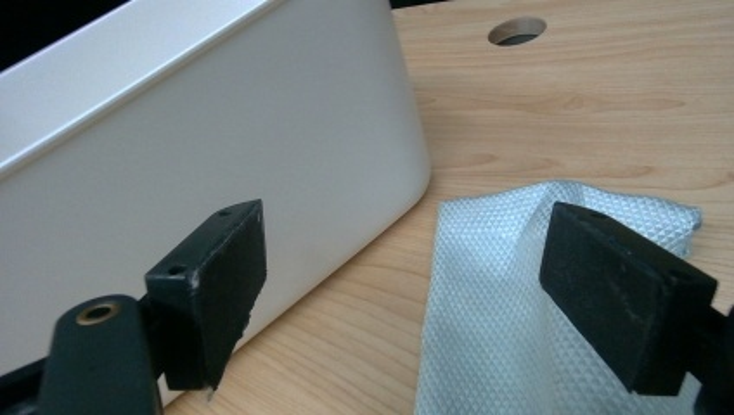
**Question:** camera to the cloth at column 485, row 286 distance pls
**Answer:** 19.3 centimeters

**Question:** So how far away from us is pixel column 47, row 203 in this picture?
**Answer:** 12.8 centimeters

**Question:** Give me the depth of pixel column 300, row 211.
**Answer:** 18.4 centimeters

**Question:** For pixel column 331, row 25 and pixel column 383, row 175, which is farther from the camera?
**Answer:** pixel column 383, row 175

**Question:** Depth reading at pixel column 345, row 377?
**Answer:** 18.7 centimeters

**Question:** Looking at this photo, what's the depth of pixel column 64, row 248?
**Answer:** 13.8 centimeters

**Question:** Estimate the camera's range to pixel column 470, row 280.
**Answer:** 19.6 centimeters

